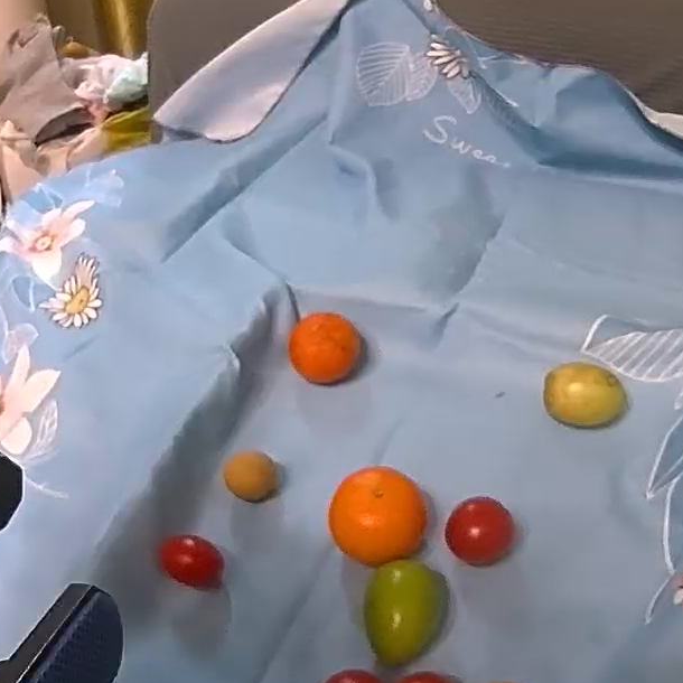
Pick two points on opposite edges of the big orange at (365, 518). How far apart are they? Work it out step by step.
Actual span ≈ 4.4 cm
Edge pixels: (330, 528), (424, 502)
Apparent span = √((424 − 330)² + (528 − 502)²) = 98 px
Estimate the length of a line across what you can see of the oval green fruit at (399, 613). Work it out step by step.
Actual span ≈ 3.4 cm
Edge pixels: (364, 613), (445, 613)
Apparent span = 445 − 364 = 81 px
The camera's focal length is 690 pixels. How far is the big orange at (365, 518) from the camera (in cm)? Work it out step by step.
Distance from the camera = focal length × actual span ÷ apparent span = 690 × 4.4 ÷ 98 = 31.0 cm
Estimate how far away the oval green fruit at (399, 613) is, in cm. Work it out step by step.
Distance from the camera = focal length × actual span ÷ apparent span = 690 × 3.4 ÷ 81 = 29.0 cm
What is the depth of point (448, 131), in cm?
63.4
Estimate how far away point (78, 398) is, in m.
0.401
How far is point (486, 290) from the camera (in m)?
0.441
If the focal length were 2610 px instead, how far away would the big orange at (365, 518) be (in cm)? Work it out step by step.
Distance from the camera = focal length × actual span ÷ apparent span = 2610 × 4.4 ÷ 98 = 117.2 cm
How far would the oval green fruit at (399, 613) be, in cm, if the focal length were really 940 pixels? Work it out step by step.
Distance from the camera = focal length × actual span ÷ apparent span = 940 × 3.4 ÷ 81 = 39.5 cm
